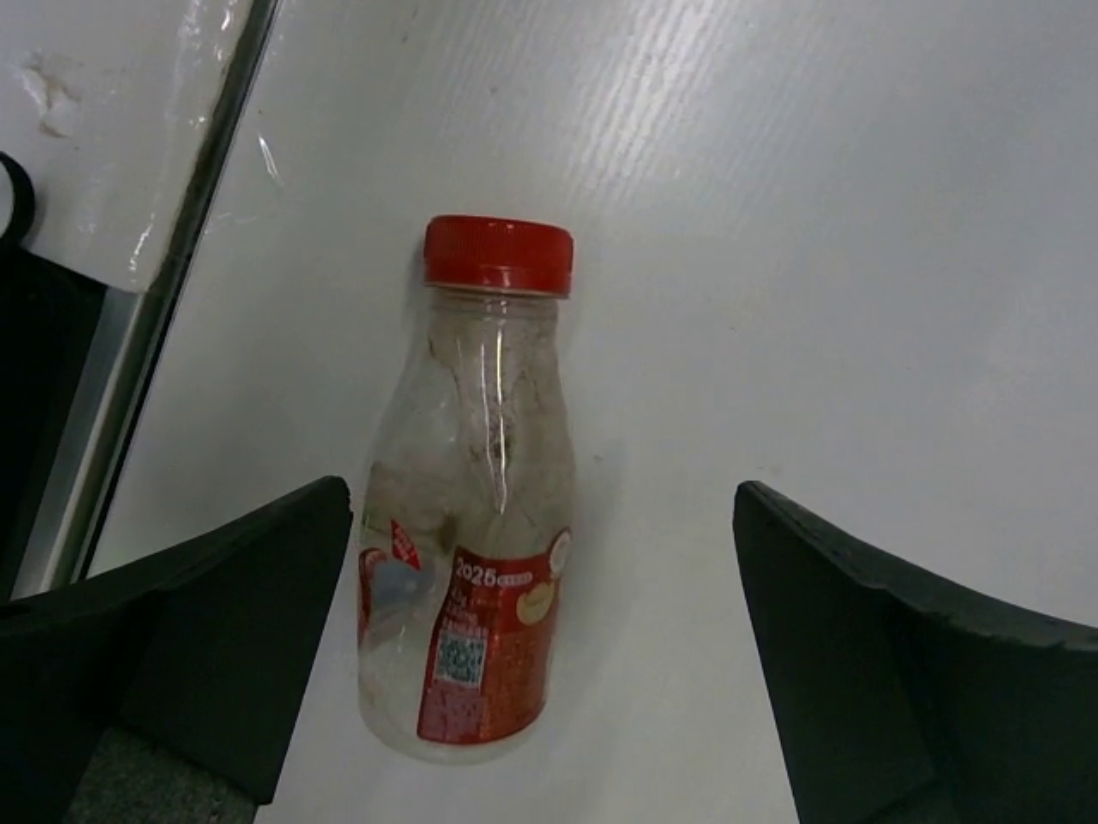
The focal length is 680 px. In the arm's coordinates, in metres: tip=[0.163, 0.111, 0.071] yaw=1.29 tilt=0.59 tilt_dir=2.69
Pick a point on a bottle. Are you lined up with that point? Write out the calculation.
Bottle: pixel (467, 507)
Where the gripper would land: (531, 455)
Offset right in the picture: about -0.017 m
Offset up in the picture: about -0.013 m
Picture right, in the arm's axes = (cos(yaw), sin(yaw)) = (cos(1.29), sin(1.29)) = (0.277, 0.961)
Picture up, in the arm's axes = (-sin(yaw), cos(yaw)) = (-0.961, 0.277)
Move = offset right * picture right + offset up * picture up = -0.017 * (0.277, 0.961) + (-0.013) * (-0.961, 0.277) = (0.008, -0.020) m
Target = tip + move = (0.163, 0.111) + (0.008, -0.020) = (0.171, 0.091) m
Distance to move = sqrt(0.008^2 + (-0.020)^2) = 0.022 m
Lined up (within 0.02 m)? 0.022 >= 0.02, so no
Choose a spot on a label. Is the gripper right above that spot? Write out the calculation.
Label: pixel (486, 673)
Where the gripper would land: (531, 455)
Offset right in the picture: about -0.014 m
Offset up in the picture: about -0.057 m
Picture right, in the arm's axes = (cos(yaw), sin(yaw)) = (cos(1.29), sin(1.29)) = (0.277, 0.961)
Picture up, in the arm's axes = (-sin(yaw), cos(yaw)) = (-0.961, 0.277)
Move = offset right * picture right + offset up * picture up = -0.014 * (0.277, 0.961) + (-0.057) * (-0.961, 0.277) = (0.051, -0.029) m
Target = tip + move = (0.163, 0.111) + (0.051, -0.029) = (0.214, 0.082) m
Distance to move = sqrt(0.051^2 + (-0.029)^2) = 0.059 m
Lined up (within 0.02 m)? 0.059 >= 0.02, so no
